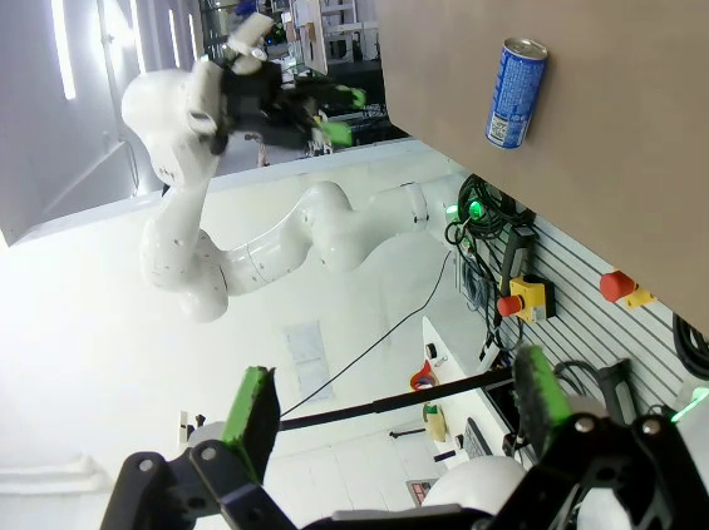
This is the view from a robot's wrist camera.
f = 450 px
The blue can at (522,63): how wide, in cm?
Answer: approximately 5.0cm
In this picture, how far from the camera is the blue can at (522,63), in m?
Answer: approximately 0.460m
